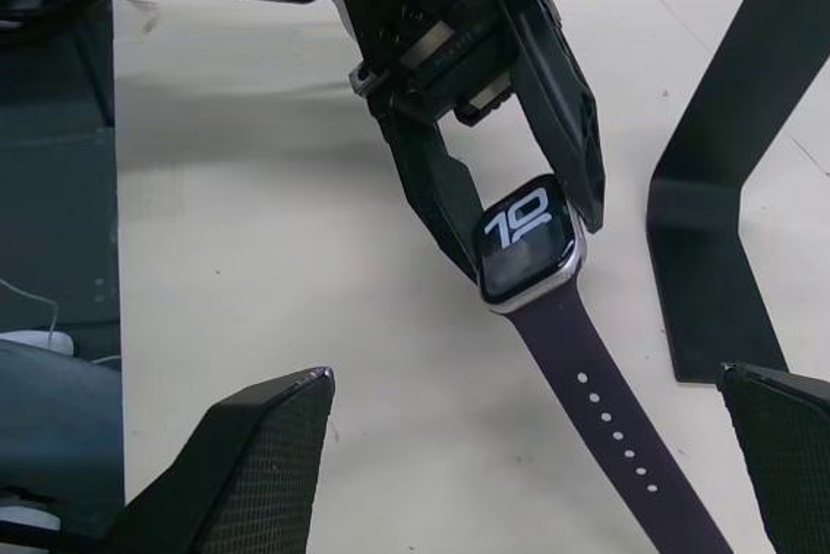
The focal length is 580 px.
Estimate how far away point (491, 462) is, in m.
0.21
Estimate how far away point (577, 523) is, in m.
0.20
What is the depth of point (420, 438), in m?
0.21
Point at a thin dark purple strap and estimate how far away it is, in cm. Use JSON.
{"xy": [558, 331], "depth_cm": 15.2}
